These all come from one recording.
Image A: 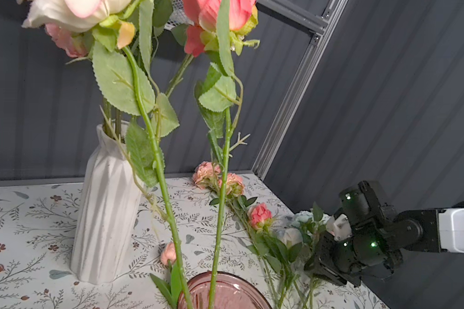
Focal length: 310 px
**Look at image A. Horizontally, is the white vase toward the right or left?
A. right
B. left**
B. left

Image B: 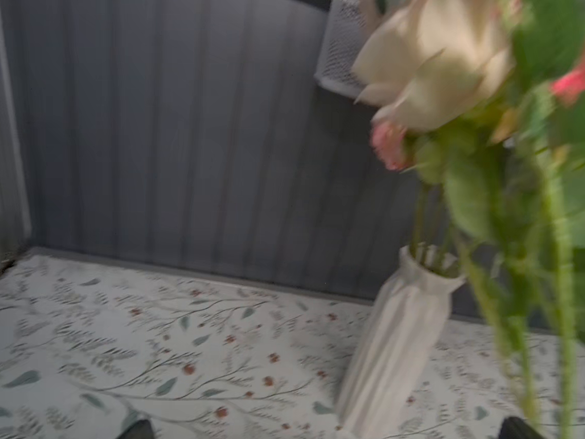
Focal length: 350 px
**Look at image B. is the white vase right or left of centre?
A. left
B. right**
B. right

